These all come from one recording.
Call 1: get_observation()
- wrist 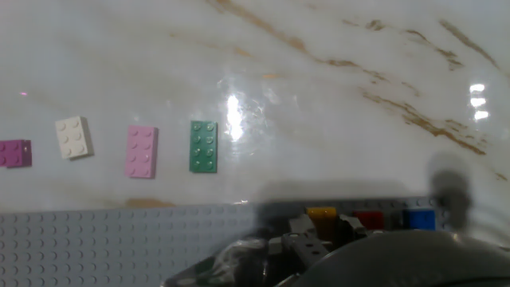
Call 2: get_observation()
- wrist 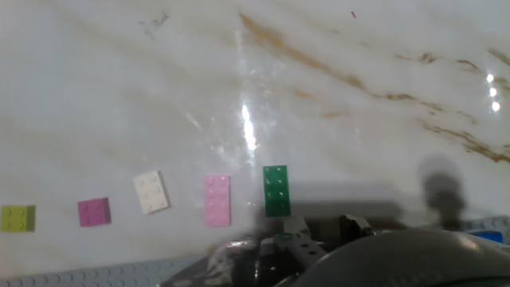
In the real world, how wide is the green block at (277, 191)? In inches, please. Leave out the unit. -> 0.6
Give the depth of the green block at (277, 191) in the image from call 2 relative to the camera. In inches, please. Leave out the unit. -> 9.2
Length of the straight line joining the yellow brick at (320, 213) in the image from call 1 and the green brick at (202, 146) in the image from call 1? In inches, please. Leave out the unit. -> 3.2
